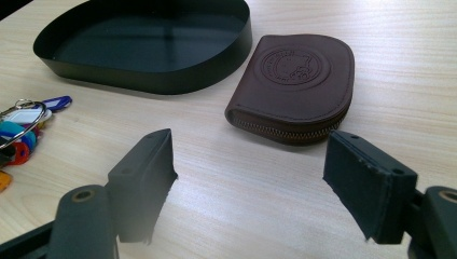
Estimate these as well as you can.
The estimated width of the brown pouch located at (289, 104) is 8.4 cm.
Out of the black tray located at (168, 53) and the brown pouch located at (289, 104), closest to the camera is the brown pouch.
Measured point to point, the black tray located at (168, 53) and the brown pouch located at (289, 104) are 17.6 cm apart.
